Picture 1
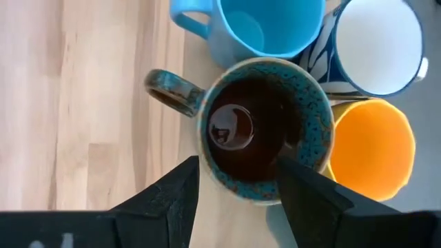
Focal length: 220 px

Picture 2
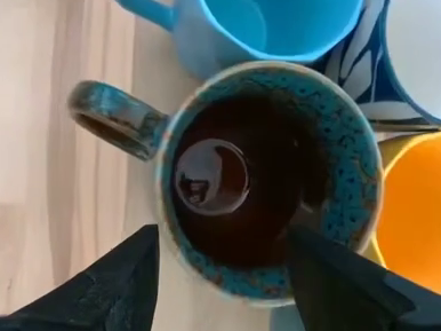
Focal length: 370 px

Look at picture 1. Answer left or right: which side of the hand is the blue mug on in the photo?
right
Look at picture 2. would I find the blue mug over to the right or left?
right
